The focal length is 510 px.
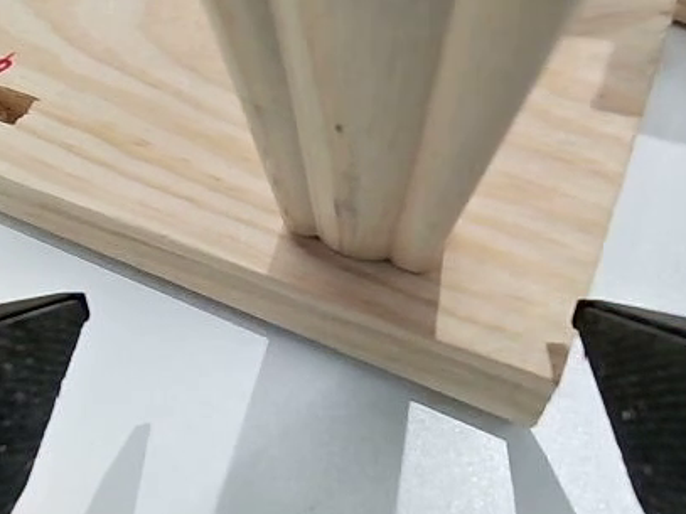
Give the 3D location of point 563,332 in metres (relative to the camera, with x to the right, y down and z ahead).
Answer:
(0.046, 0.016, 0.105)

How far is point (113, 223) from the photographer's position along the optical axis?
0.433 ft

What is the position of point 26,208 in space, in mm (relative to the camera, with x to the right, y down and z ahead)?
(-94, -14, 151)

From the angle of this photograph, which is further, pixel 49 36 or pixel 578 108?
pixel 49 36

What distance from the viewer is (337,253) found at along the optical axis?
0.119 m

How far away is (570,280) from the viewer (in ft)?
0.366

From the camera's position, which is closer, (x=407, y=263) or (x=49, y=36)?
(x=407, y=263)

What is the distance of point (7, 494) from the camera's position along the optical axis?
0.233ft

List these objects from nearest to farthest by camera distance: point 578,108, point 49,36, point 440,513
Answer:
point 440,513
point 578,108
point 49,36

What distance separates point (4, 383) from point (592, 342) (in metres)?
0.094

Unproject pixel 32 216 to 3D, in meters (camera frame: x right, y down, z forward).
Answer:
(-0.093, -0.012, 0.153)

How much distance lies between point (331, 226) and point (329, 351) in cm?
3.7

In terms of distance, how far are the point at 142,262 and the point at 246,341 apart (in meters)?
0.039

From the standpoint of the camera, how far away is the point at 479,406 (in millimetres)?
116

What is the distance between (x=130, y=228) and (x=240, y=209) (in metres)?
0.029

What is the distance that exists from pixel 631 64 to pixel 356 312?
0.351ft

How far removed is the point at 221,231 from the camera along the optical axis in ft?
0.411

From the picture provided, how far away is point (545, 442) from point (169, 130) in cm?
12.5

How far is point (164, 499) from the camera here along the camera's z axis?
0.114m

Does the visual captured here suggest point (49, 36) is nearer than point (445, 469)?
No

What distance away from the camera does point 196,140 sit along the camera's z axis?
5.56 inches

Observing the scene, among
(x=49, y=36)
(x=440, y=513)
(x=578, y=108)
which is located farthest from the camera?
(x=49, y=36)

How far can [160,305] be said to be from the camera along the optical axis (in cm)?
14.0
